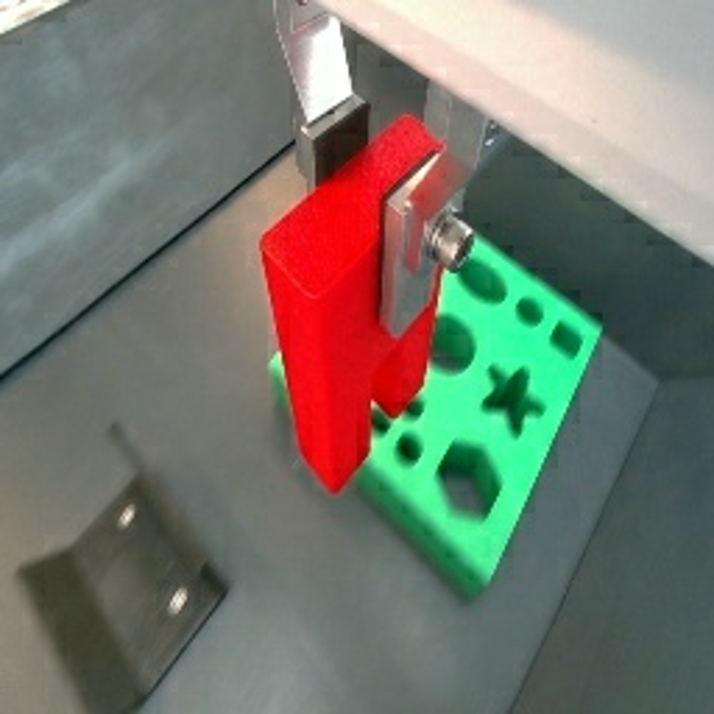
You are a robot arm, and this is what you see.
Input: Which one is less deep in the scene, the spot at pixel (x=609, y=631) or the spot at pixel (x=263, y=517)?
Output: The spot at pixel (x=609, y=631).
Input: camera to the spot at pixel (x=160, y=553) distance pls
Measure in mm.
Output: 368 millimetres.
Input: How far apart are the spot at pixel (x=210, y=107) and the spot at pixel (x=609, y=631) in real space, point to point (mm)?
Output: 575 millimetres.
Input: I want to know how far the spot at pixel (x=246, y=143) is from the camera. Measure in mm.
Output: 563 millimetres.
